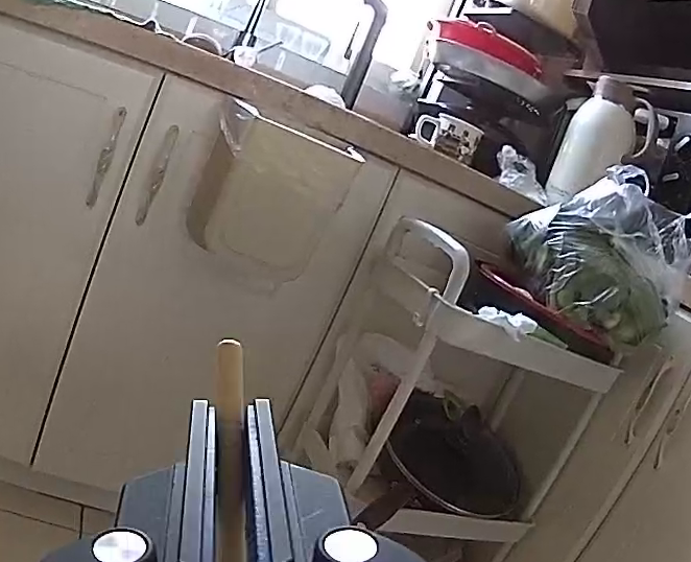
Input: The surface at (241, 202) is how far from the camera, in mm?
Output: 770 millimetres
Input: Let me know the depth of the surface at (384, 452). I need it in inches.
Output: 35.9 inches
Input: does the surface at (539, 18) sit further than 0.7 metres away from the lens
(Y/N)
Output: Y
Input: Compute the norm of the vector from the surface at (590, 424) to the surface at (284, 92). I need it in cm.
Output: 66.6 centimetres
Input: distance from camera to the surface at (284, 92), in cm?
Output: 84.9 centimetres
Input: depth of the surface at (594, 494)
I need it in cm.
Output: 87.5 centimetres
